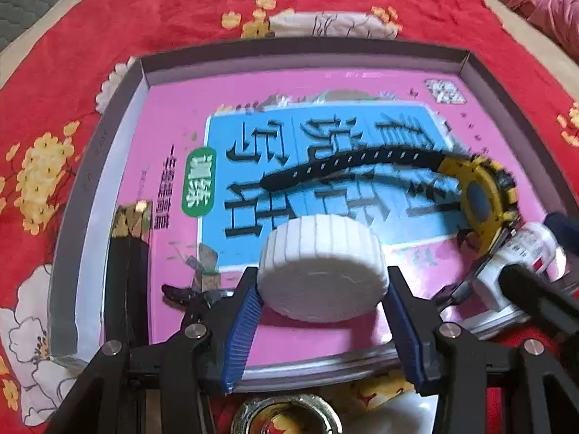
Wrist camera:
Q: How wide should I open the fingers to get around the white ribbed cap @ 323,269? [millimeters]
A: Roughly 46 mm.
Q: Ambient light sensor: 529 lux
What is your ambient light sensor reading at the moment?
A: 529 lux
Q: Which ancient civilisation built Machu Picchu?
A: The Inca
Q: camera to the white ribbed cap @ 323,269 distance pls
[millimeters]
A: Roughly 97 mm.
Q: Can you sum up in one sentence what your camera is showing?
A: My gripper's jaws are around a white ribbed cap, above a shallow tray that has Chinese writing on a pink and blue background and holds several small items, all on a red floral cloth.
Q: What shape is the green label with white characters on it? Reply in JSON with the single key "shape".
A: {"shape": "rounded rectangle"}
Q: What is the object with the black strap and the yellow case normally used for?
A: It looks like a wristwatch, which is normally used for telling the time.
